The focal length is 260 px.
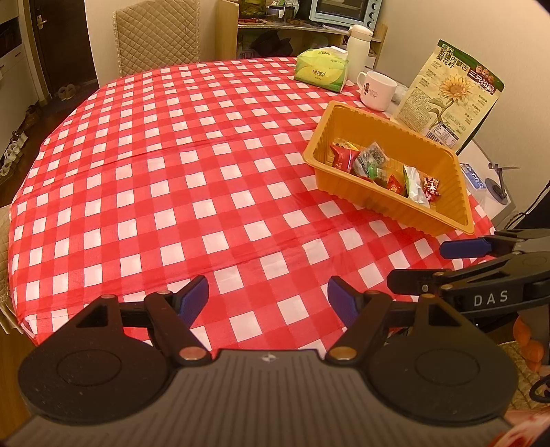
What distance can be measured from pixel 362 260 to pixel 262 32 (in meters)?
1.556

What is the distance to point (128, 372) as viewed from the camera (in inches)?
1.87

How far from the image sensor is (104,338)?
57 mm

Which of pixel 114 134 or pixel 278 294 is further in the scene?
pixel 114 134

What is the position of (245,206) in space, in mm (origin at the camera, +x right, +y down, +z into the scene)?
(-32, -16, 356)

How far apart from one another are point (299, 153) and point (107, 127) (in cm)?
41.2

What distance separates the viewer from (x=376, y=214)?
368mm

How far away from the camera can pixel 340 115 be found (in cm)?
45.1

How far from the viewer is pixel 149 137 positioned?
1.417 ft

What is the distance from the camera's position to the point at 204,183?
1.224 ft

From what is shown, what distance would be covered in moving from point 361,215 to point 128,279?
32.9cm

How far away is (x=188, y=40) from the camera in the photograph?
3.409ft

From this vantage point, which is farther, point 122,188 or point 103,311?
point 122,188

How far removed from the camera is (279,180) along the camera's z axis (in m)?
0.392

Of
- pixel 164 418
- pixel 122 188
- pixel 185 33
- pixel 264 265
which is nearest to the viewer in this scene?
pixel 164 418

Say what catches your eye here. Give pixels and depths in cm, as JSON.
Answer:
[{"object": "white bottle", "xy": [357, 43], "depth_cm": 59.1}, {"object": "blue box", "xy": [474, 179], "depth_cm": 43.0}, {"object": "green tissue pack", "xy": [321, 69], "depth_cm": 58.5}, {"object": "white mug", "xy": [376, 89], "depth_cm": 54.3}, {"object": "sunflower seed bag", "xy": [450, 96], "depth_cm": 42.2}]

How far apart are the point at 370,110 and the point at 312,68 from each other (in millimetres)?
188

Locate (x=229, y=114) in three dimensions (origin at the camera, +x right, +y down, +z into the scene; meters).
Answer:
(-0.081, -0.212, 0.496)
